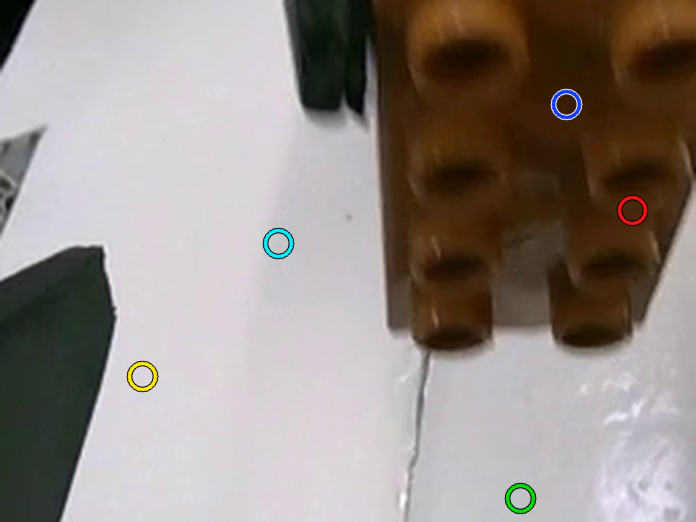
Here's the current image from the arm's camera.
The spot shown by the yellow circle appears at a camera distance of 61.0cm.
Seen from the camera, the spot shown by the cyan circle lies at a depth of 60.7cm.
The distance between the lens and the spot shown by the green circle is 43.5cm.
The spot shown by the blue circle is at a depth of 9.0cm.
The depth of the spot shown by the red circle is 9.8cm.
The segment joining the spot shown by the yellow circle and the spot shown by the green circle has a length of 25.3cm.
